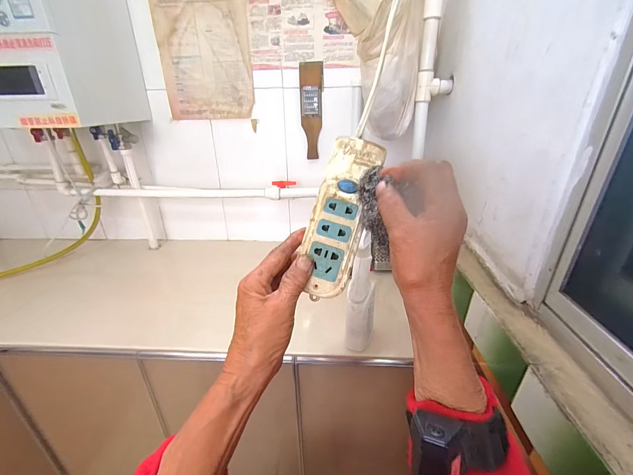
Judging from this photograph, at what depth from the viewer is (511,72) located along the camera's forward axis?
472 mm

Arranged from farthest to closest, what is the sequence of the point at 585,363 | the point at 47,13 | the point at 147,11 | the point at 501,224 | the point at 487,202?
the point at 147,11 → the point at 47,13 → the point at 487,202 → the point at 501,224 → the point at 585,363

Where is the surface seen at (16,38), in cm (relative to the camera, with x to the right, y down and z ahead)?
(-65.4, -43.4, 63.9)

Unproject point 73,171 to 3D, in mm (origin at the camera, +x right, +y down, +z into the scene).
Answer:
(-799, -218, 964)

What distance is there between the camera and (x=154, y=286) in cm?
123.1

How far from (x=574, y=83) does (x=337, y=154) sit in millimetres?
305

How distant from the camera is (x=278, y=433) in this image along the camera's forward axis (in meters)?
1.187

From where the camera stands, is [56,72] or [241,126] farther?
[241,126]

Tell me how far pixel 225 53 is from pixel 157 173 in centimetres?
47.7

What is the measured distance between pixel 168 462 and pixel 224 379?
64mm

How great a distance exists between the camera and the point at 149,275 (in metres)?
1.229

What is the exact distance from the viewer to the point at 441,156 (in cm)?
78.4

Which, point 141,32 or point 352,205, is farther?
point 141,32

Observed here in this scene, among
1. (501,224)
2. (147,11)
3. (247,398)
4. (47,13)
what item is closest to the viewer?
(247,398)

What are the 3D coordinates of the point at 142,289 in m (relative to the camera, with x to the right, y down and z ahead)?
(-0.716, 0.212, 1.206)

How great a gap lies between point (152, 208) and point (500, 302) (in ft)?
3.626

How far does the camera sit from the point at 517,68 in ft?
1.502

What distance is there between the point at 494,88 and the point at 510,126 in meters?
0.097

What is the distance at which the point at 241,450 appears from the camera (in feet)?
3.754

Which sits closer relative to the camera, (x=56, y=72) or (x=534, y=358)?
(x=534, y=358)

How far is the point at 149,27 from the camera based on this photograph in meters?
0.892

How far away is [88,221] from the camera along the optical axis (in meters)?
1.064

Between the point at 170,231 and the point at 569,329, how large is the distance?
1215 mm
